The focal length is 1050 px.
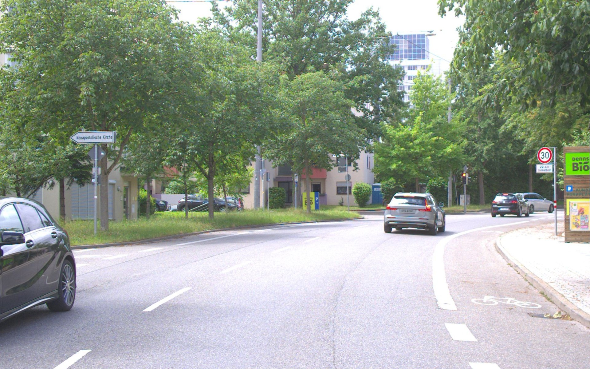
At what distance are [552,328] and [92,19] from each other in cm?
2127

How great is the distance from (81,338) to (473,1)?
1195 centimetres

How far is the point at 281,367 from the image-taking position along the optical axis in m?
9.13

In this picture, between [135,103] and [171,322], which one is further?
[135,103]

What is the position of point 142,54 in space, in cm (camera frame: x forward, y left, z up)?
(3098, 442, 368)

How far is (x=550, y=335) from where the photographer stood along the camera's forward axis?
12266mm

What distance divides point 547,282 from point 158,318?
886 cm

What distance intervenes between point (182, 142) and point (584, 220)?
17162 mm

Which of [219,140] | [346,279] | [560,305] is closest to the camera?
[560,305]

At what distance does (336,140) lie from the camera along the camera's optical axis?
57.7 m

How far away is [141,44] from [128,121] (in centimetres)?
559

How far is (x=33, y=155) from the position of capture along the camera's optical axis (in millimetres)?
41374

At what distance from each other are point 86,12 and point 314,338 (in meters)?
21.9

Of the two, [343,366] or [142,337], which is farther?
[142,337]

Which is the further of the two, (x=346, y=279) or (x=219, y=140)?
(x=219, y=140)

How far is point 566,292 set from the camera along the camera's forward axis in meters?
16.9

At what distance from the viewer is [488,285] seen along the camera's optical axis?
1900 cm

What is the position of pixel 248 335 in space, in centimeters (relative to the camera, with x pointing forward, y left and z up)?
(1110, 47, -162)

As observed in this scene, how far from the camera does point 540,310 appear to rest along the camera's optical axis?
1504 cm

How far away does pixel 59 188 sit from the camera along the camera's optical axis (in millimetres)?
49544

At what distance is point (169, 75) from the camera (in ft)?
103

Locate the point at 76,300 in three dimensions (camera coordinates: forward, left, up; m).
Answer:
(12.82, 2.63, -1.45)

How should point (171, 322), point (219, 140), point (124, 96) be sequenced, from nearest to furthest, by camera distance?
point (171, 322) → point (124, 96) → point (219, 140)
